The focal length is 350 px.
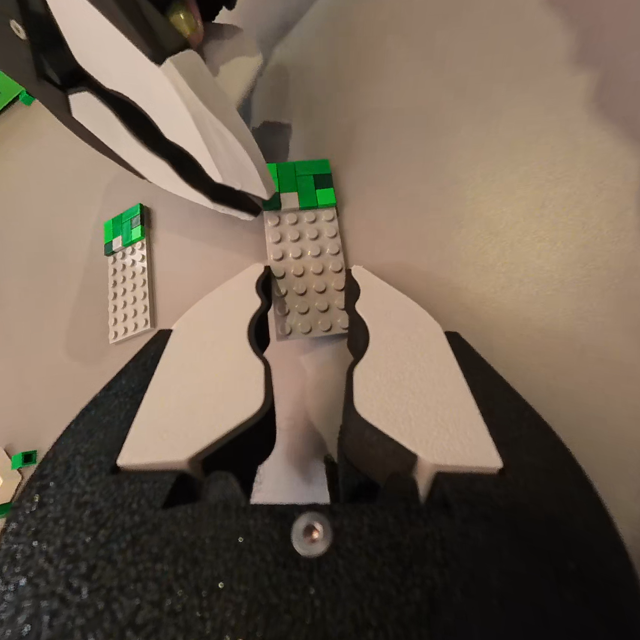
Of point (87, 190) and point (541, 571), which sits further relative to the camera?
point (87, 190)

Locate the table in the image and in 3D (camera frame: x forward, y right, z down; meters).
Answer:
(498, 193), at (0.130, 0.067, -0.048)

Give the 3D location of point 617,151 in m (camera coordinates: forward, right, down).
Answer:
(0.117, 0.101, -0.058)

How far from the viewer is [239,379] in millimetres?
80

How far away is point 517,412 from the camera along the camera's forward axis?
76 millimetres

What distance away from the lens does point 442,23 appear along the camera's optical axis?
0.150 meters

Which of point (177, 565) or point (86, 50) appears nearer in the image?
point (177, 565)

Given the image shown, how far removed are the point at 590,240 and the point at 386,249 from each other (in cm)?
6.8

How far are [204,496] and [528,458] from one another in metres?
0.058

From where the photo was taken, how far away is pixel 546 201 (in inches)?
4.85

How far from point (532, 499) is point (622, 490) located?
0.225 feet

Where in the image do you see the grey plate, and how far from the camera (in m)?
(308, 269), 0.144 m

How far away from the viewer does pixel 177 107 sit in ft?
0.360

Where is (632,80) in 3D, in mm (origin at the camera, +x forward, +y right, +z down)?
(118, 109, -84)

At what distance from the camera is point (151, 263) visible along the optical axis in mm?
199

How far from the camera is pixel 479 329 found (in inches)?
4.95

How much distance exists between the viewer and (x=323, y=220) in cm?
14.9

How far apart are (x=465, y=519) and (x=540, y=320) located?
0.085m

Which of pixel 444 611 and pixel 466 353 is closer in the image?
pixel 444 611
